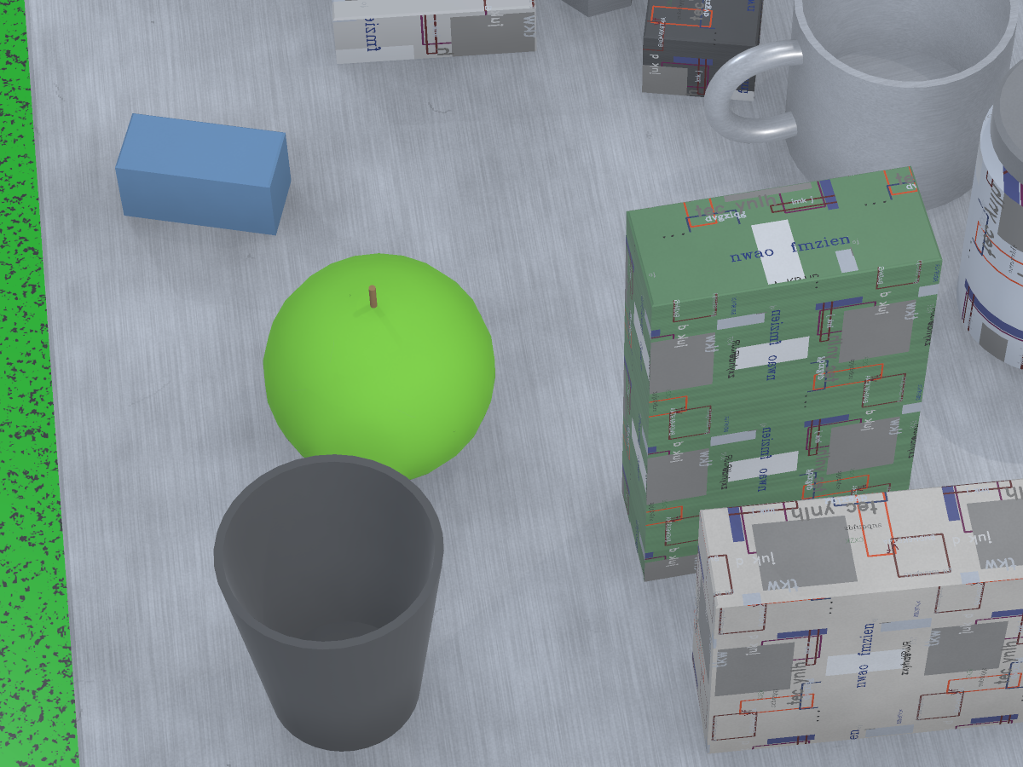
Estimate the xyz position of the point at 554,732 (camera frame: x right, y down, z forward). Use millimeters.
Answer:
(15, 122, 1130)

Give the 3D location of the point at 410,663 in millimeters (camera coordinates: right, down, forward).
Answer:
(-34, 94, 1089)

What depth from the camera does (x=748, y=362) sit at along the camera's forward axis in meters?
1.06

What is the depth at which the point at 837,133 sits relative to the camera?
4.047 feet

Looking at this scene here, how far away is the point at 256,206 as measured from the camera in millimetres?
1245

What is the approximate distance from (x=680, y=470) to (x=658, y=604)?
0.07 meters

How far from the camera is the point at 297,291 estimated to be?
3.814ft

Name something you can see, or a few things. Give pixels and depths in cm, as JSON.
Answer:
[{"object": "cup", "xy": [333, 584], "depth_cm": 113.7}, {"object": "box", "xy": [771, 351], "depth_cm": 106.1}]

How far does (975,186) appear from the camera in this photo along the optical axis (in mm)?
1168

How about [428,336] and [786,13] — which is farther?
[786,13]

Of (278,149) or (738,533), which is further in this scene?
(278,149)

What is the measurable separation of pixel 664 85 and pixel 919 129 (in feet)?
0.40

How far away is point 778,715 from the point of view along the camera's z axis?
110.6 cm

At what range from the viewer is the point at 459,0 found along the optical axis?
1.29 m

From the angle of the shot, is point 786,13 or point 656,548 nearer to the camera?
point 656,548

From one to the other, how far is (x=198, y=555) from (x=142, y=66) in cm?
23.7

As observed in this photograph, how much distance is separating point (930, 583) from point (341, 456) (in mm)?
202

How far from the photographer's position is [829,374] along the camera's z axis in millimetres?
1078
